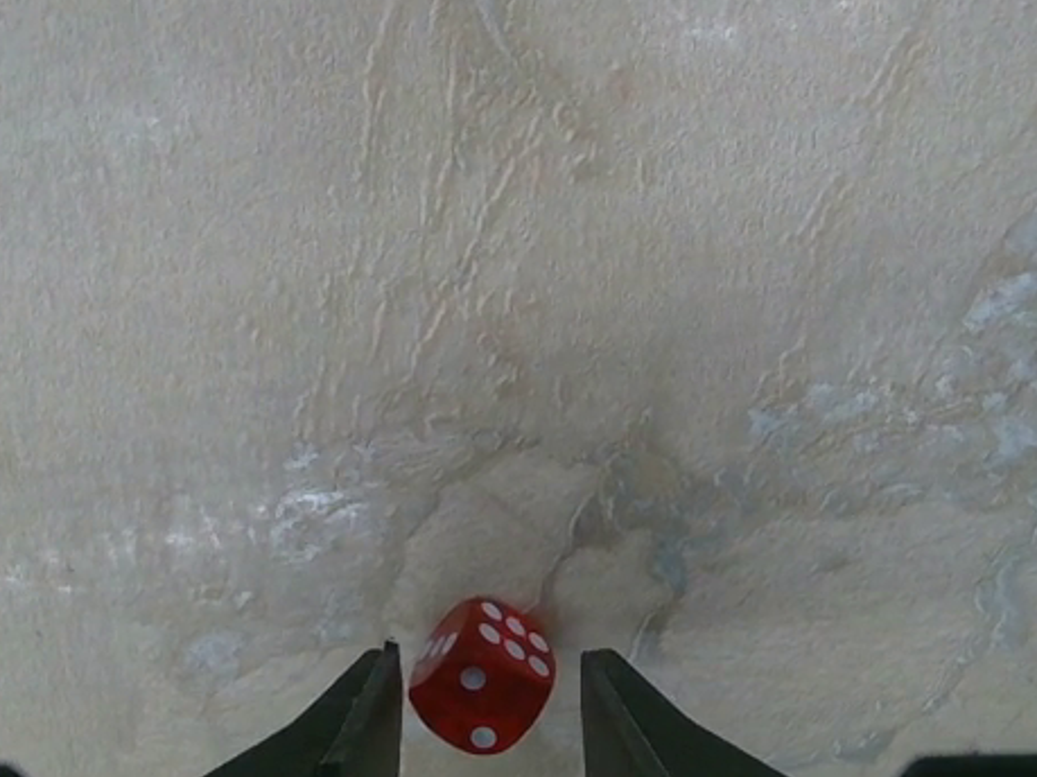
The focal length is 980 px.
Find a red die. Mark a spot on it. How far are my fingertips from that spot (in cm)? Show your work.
Where the fingertips would meet: at (492, 665), depth ≈ 14.6 cm
Red die: at (486, 665), depth ≈ 14.9 cm
Forward = object depth − fingertip depth = 14.9 − 14.6 = 0.3 cm
Right of the fingertips ≈ -0.1 cm
Down from the fingertips ≈ 0.1 cm
Straight-line distance = √(forward² + right² + down²) = √(0.3² + (-0.1)² + 0.1²) = 0.3 cm
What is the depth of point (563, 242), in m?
0.143
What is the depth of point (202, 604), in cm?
16.4
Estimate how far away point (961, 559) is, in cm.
15.7
